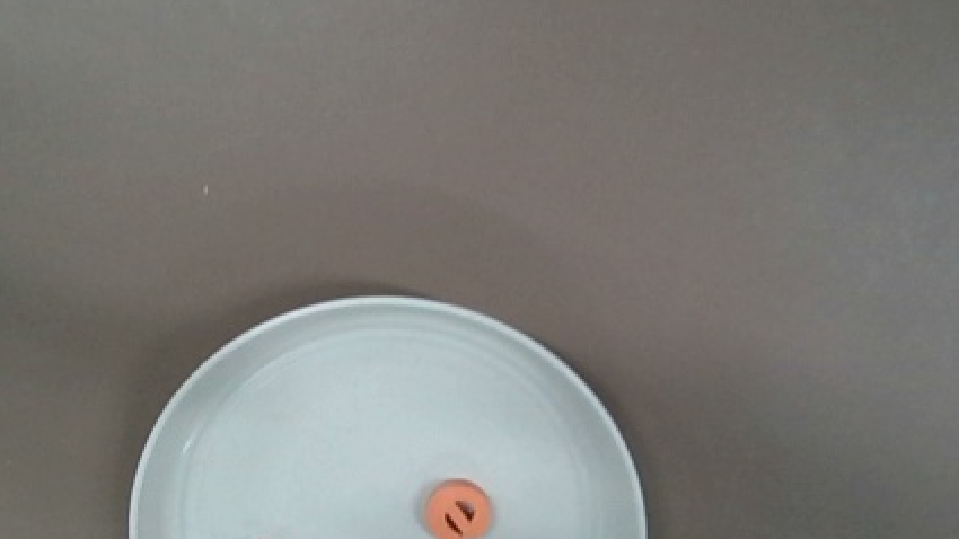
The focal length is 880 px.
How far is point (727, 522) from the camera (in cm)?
35.9
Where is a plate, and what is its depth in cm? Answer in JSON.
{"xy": [332, 427], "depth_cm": 34.6}
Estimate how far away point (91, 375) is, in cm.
35.0
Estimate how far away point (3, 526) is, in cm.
36.5
